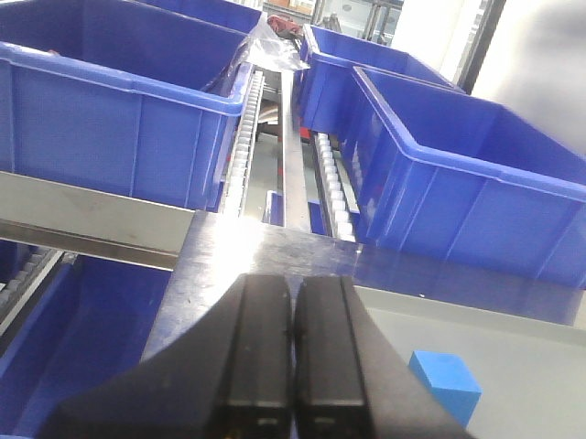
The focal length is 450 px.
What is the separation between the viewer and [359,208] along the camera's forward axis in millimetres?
691

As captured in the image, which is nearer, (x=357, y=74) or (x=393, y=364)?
(x=393, y=364)

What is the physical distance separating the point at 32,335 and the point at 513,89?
119.7cm

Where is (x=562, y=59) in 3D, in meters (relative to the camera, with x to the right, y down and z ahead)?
(0.611, -0.303, 0.991)

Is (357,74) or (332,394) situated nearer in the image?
(332,394)

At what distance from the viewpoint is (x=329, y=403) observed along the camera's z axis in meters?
0.07

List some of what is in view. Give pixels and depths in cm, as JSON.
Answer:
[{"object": "blue block", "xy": [445, 384], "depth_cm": 27.9}]

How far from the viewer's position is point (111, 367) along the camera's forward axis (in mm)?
1075

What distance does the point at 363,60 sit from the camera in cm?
107.0

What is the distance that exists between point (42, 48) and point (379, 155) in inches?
22.23

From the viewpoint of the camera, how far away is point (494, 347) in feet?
1.38

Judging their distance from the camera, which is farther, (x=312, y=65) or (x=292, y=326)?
(x=312, y=65)

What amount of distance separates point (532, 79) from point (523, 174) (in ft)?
2.10

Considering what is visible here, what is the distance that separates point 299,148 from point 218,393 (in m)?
0.70

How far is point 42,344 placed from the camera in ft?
3.12

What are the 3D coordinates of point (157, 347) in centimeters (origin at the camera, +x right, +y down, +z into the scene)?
(-8.5, 10.3, 31.7)

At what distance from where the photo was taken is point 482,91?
48.72 inches

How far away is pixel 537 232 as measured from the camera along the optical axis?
574 mm
